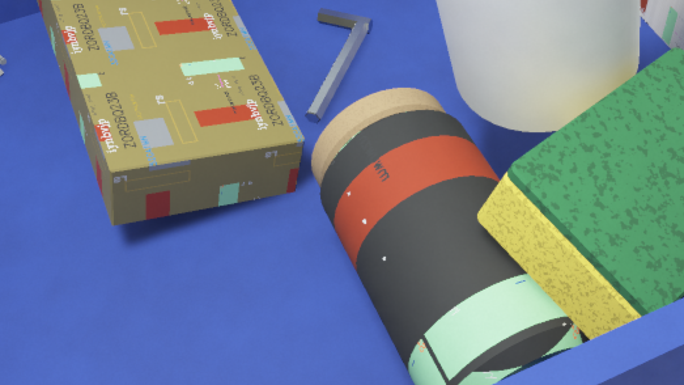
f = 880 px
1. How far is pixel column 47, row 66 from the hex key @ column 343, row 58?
approx. 16.7 cm
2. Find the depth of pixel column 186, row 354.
approx. 39.2 cm
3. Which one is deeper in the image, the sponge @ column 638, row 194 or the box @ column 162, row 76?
the box
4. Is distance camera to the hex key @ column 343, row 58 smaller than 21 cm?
no
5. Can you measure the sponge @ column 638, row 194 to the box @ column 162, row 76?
approx. 23.5 cm
